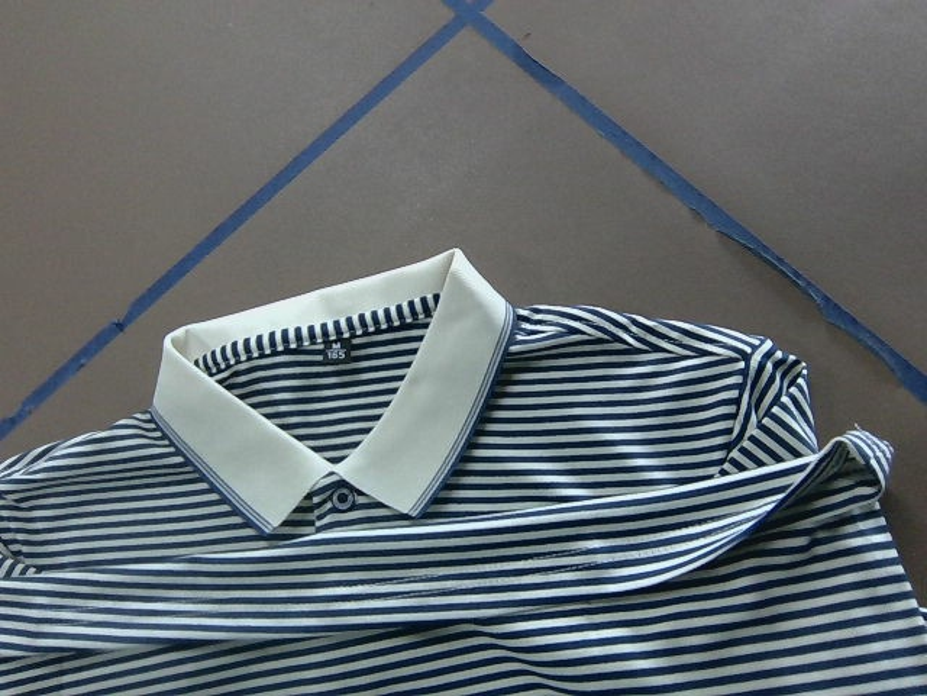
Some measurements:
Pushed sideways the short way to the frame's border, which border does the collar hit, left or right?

Left

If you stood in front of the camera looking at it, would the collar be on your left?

No

